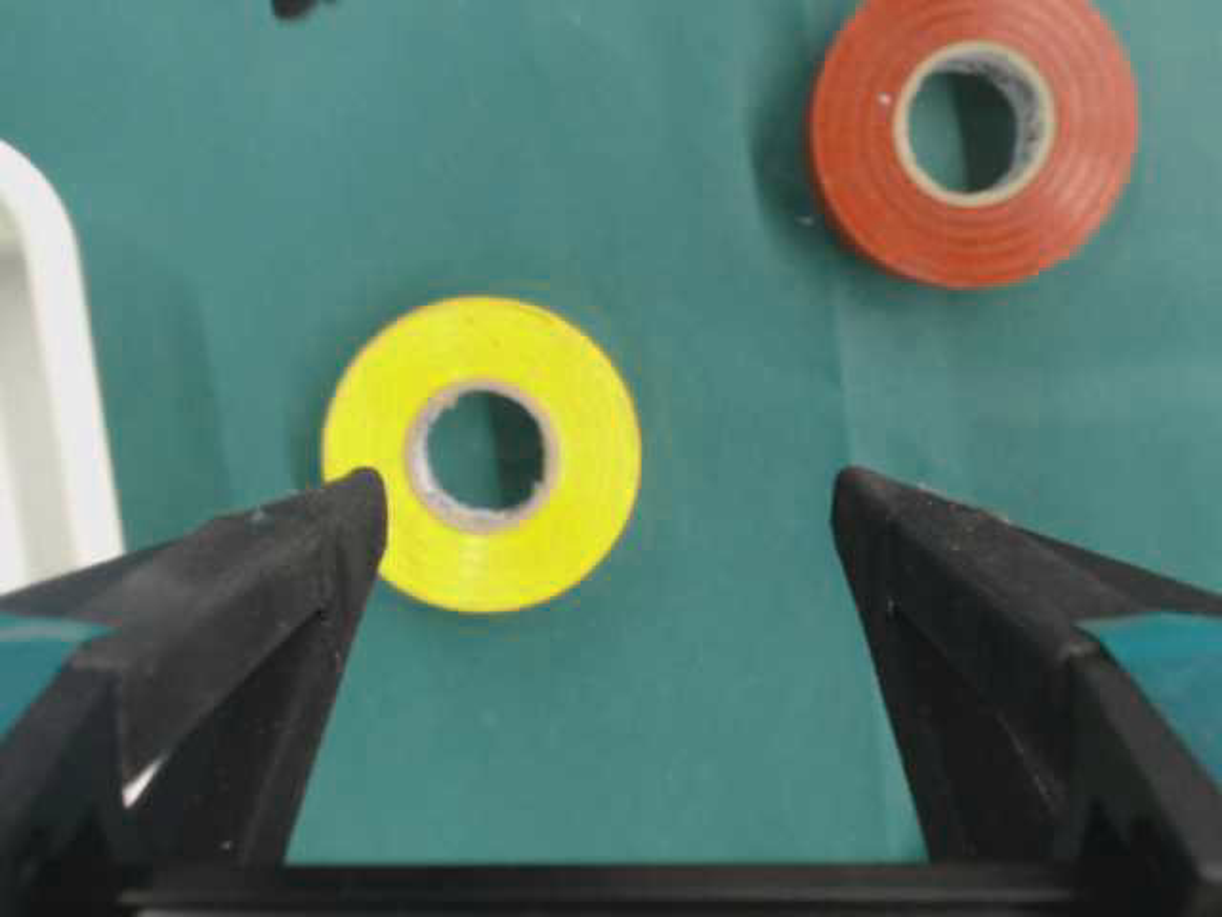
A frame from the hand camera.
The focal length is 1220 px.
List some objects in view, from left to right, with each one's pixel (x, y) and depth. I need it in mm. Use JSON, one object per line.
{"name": "white plastic tray", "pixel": [60, 512], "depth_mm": 308}
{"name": "yellow tape roll", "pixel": [442, 553], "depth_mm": 289}
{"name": "red tape roll", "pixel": [1068, 79], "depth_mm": 276}

